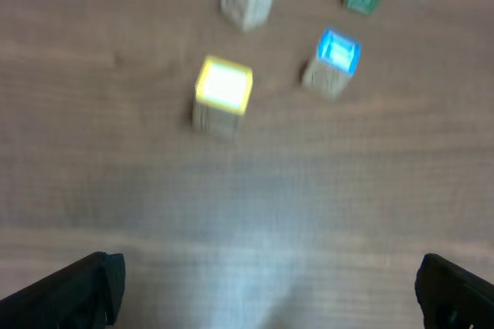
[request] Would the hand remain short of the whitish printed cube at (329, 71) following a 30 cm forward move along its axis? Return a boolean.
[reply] false
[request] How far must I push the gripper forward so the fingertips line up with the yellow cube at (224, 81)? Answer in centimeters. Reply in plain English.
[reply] Moving straight along its axis, the tool tip reaches the level of the yellow cube at (224, 81) after 10.8 cm.
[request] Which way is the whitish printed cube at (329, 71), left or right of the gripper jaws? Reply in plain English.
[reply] Measured against the claw, the whitish printed cube at (329, 71) lies right.
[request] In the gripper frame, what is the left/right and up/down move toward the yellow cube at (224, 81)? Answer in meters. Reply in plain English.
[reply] Aligning the claw with the yellow cube at (224, 81) in the end effector's frame takes 0.020 m left and 0.039 m up.
